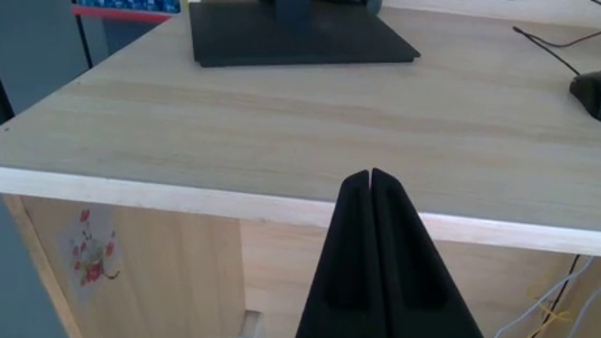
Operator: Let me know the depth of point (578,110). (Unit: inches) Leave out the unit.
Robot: 13.7
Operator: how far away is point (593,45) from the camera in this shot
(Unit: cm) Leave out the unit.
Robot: 50.2
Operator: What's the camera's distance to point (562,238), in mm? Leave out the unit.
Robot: 216
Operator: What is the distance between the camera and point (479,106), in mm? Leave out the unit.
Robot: 341
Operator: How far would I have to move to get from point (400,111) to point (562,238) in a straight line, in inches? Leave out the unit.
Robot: 5.9
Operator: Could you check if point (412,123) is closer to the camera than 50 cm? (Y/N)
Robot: Y
